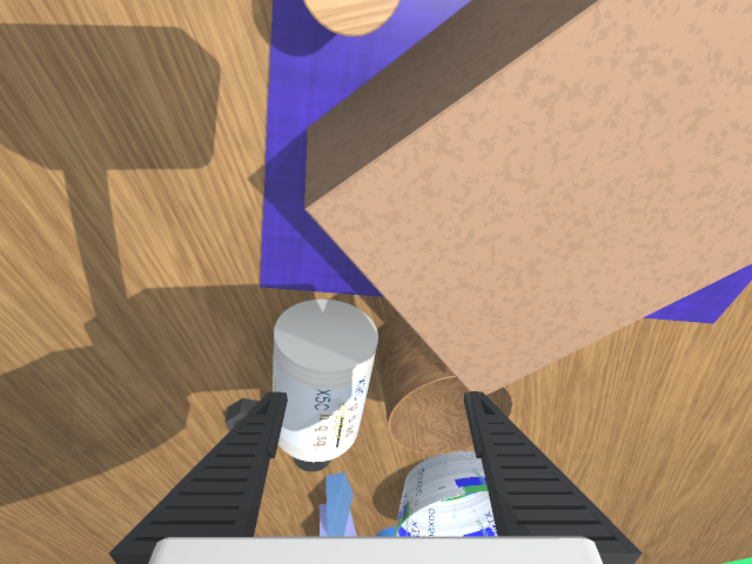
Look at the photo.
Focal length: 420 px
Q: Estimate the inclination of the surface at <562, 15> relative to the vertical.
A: roughly 0 degrees
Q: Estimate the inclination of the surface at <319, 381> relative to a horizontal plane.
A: roughly 8 degrees
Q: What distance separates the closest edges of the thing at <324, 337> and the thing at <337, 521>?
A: roughly 83 millimeters
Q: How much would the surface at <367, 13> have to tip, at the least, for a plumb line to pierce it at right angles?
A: roughly 0 degrees
